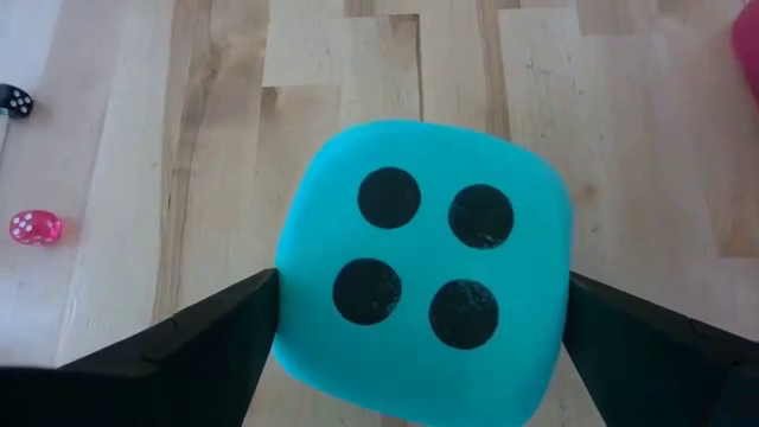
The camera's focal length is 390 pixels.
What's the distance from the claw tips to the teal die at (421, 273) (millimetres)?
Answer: 14 millimetres
